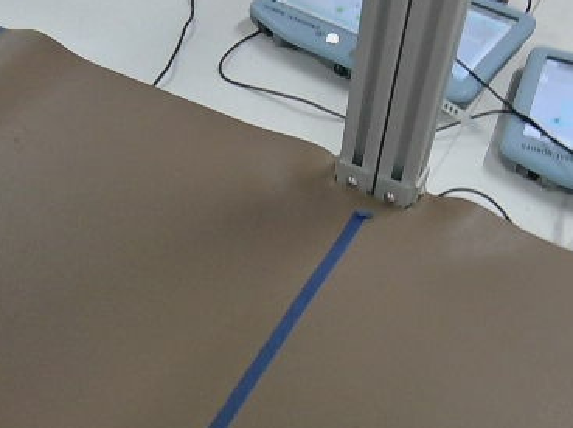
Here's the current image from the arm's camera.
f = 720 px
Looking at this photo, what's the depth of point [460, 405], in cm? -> I'd estimate 43.8 cm.
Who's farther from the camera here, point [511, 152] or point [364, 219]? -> That would be point [511, 152].
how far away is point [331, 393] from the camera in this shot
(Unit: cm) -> 44.2 cm from the camera.
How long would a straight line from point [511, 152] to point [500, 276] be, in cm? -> ~24.7 cm
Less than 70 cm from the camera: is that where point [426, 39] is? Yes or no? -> Yes
